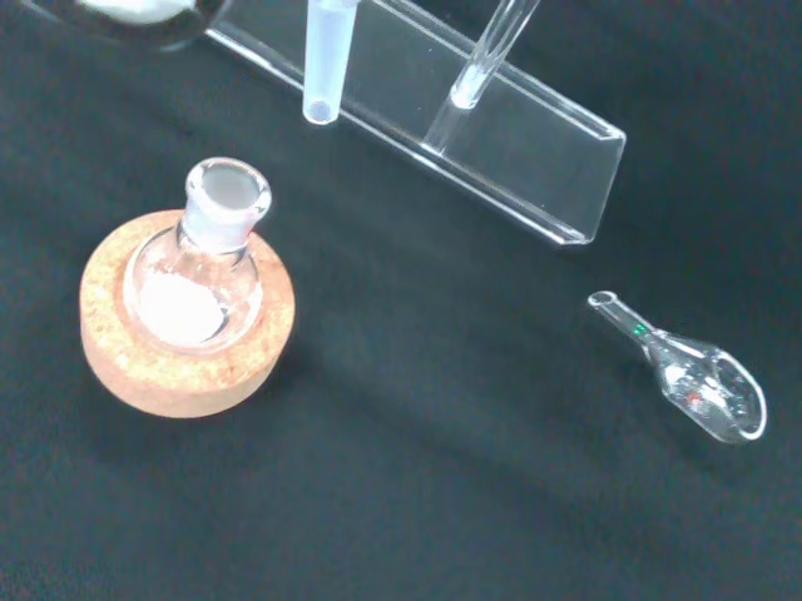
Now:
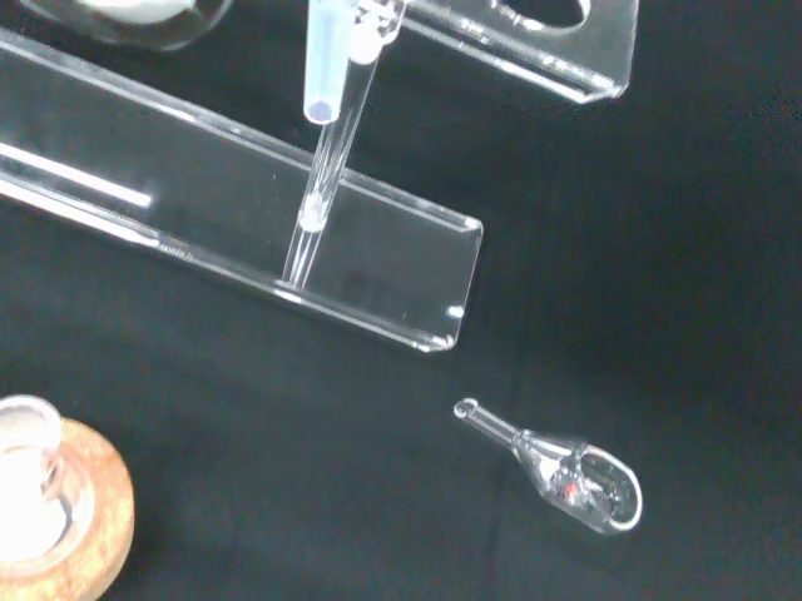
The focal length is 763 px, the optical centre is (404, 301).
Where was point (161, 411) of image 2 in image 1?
[311, 244]
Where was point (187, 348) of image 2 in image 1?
[338, 193]
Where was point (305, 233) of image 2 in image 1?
[455, 109]
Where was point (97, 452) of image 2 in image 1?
[263, 257]
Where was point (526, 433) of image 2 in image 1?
[661, 333]
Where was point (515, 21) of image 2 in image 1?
out of view
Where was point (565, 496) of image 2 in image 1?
[688, 402]
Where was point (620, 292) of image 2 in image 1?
[752, 226]
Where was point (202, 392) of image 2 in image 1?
[350, 236]
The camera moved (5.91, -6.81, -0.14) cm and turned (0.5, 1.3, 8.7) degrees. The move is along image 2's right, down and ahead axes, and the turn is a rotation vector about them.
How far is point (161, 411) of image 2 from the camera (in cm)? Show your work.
In image 1: (311, 244)
Lens distortion: small
Without the rotation = (311, 244) rotated by (-0.5, -1.3, -8.7) degrees = (286, 267)
Shift in y = 267 − 411 = -144 px
Pixels from centre = 267 − 301 = -34 px
Depth = (focal length × move down − pixels from centre × move ahead) / shift = (763 × (-6.81) − (-34) × (-0.14)) / (-144) = (-5196.03 − 4.76) / (-144) = -5200.79 / (-144) = 36.1 cm
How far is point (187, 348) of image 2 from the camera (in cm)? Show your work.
In image 1: (338, 193)
Lens distortion: small
Without the rotation = (338, 193) rotated by (-0.5, -1.3, -8.7) degrees = (306, 212)
Shift in y = 212 − 348 = -136 px
Pixels from centre = 212 − 301 = -89 px
Depth = (focal length × move down − pixels from centre × move ahead) / shift = (763 × (-6.81) − (-89) × (-0.14)) / (-136) = (-5196.03 − 12.46) / (-136) = -5208.49 / (-136) = 38.3 cm
